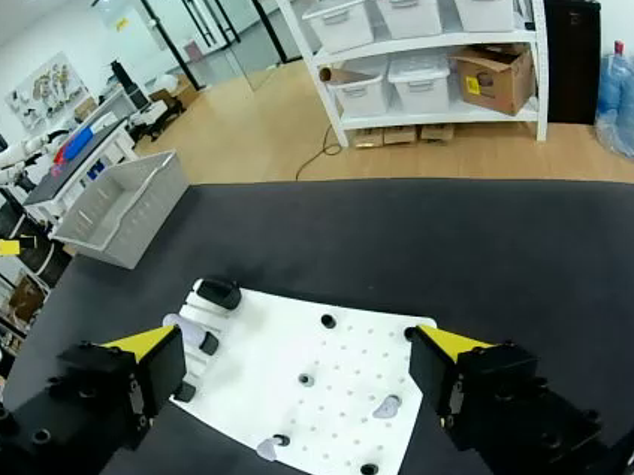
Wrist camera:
Measured in 3D, the distance from the spot at (219, 118) to the spot at (462, 6) is 2.53 m.
The distance of the spot at (325, 230) from the spot at (217, 124) is about 2.81 m.
The spot at (362, 82) and the spot at (325, 230) differ in depth, and the closer of them is the spot at (325, 230).
Between the spot at (217, 124) and the spot at (462, 6), the greater distance from the camera belongs to the spot at (217, 124).
The spot at (513, 26) appears at a camera distance of 0.90 m.
The image puts the spot at (364, 36) at a depth of 1.23 m.
Going straight from the spot at (513, 26) to the spot at (362, 82) covers 0.81 m.
